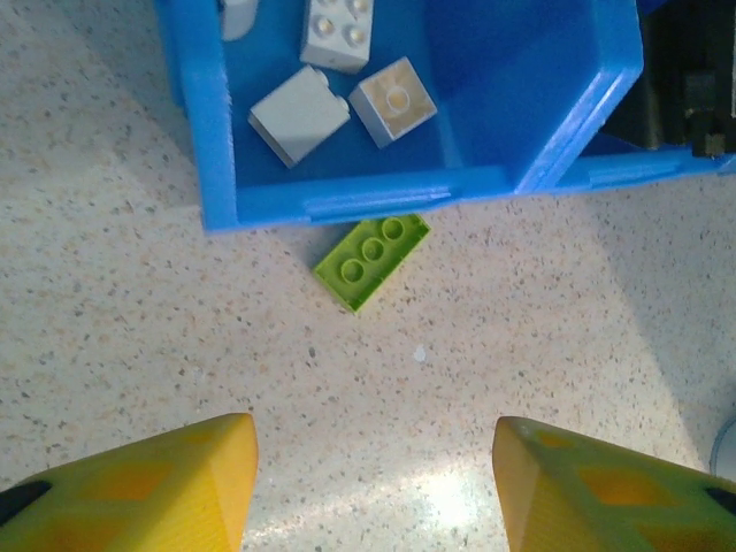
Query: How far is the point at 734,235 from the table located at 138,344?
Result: 0.434 m
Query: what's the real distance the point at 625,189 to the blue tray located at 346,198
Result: 0.233 m
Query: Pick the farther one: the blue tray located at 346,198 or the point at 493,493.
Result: the point at 493,493
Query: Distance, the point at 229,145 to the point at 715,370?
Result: 0.397 m
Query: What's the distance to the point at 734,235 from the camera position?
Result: 0.357 m
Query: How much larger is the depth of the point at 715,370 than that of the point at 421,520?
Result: 0.090 m
